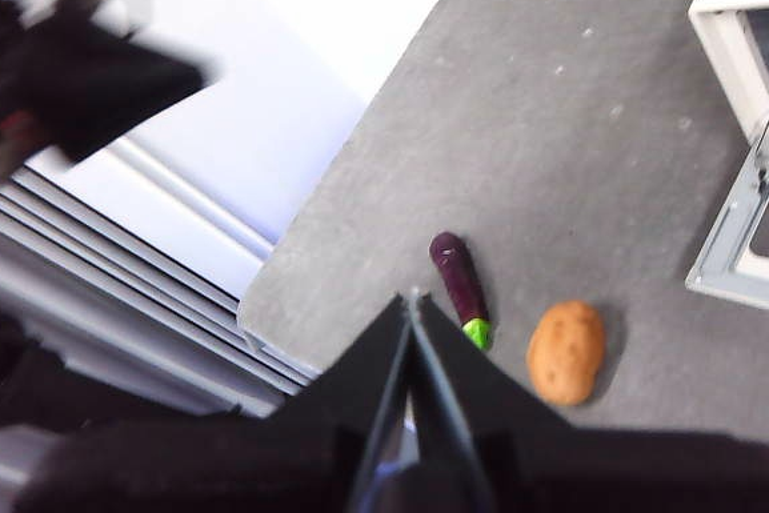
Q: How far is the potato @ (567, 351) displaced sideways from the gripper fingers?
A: 131 millimeters to the right.
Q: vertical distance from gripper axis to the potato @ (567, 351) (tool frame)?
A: 246 millimeters down.
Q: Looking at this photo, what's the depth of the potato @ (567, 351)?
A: 523 millimeters.
